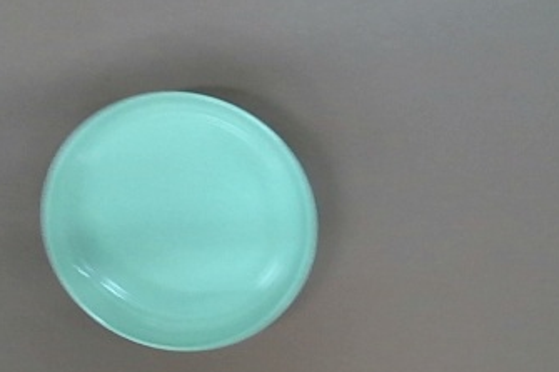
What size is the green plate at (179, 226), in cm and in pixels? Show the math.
Physical size ≈ 19.9 cm
Edges: (42, 221), (316, 221)
Size in the image = 316 - 42 = 274 px
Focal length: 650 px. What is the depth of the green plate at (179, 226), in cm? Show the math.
Distance = focal length × physical size / size in the image = 650 × 19.9 / 274 = 47.2 cm
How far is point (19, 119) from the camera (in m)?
0.479
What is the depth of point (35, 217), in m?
0.502
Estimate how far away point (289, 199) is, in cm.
47.2
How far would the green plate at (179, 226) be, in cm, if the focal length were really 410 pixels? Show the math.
Distance = focal length × physical size / size in the image = 410 × 19.9 / 274 = 29.8 cm
